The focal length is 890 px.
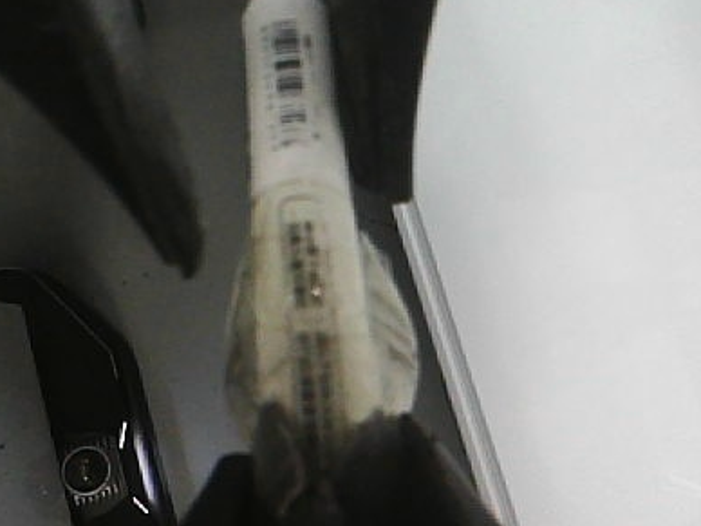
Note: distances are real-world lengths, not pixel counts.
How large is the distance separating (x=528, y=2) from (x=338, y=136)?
337 millimetres

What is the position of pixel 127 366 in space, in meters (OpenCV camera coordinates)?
(-0.275, 0.127, 1.086)

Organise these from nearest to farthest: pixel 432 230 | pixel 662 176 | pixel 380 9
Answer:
pixel 380 9 < pixel 662 176 < pixel 432 230

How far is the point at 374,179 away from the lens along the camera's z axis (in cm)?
14.4

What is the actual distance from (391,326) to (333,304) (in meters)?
0.01

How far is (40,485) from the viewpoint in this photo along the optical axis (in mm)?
839

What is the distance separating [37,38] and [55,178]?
3.741 feet

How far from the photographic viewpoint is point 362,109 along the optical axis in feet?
0.44

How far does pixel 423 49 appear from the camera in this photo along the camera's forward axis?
5.07 inches

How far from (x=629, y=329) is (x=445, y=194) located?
0.415 ft

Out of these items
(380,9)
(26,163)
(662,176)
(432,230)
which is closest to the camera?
(380,9)

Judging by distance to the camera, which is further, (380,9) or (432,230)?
(432,230)

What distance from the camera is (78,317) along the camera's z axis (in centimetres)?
104.0

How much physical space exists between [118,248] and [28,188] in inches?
5.72

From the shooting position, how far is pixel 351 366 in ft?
0.37

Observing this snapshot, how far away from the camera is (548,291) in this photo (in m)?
0.44

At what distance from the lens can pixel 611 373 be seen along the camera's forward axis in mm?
414

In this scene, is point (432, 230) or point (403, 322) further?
point (432, 230)

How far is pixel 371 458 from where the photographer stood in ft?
0.35

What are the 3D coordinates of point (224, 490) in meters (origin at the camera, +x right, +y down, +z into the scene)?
(-0.014, 0.026, 0.101)

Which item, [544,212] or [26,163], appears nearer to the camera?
[544,212]

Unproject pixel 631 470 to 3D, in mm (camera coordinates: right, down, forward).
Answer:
(127, 94, 408)
